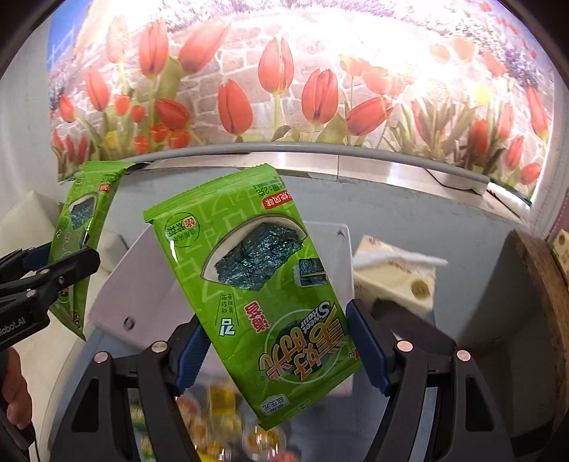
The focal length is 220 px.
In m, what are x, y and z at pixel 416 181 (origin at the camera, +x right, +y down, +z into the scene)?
(0.280, -0.133, 0.375)

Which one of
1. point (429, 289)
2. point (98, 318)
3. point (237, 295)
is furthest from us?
point (429, 289)

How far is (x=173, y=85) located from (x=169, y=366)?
17.11 inches

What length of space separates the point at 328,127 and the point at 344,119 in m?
0.031

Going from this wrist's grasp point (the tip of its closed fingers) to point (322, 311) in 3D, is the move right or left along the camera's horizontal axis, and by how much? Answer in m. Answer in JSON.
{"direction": "right", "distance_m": 0.021}

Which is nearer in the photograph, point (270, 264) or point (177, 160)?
point (270, 264)

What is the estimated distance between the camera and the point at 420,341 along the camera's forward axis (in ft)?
0.655

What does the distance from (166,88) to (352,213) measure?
1.454 feet

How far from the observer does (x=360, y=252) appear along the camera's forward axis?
29.5cm

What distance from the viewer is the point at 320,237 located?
295 millimetres

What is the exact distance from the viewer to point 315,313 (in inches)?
4.39

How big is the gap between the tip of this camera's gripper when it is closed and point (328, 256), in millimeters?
199

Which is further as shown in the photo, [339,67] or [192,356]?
[339,67]

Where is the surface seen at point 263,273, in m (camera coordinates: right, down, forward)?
(-0.008, 0.013, 0.107)

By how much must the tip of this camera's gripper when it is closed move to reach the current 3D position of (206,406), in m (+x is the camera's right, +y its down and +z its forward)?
(-0.086, 0.149, 0.062)

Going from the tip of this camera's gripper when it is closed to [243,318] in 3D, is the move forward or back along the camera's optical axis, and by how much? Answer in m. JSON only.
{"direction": "back", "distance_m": 0.031}

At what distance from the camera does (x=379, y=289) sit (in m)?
0.259

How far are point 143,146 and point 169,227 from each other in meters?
0.429

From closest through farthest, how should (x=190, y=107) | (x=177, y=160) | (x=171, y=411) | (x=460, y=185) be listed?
(x=171, y=411) < (x=190, y=107) < (x=460, y=185) < (x=177, y=160)

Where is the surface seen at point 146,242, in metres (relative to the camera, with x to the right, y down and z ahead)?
(-0.202, -0.006, 0.286)

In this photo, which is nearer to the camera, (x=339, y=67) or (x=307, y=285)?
(x=307, y=285)

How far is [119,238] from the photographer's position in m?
0.688

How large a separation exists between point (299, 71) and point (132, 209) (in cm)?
60.8

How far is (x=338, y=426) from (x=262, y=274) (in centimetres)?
23.4

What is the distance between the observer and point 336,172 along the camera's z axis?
387mm

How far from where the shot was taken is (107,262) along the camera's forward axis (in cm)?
66.1

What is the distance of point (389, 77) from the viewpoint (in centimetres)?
23.4
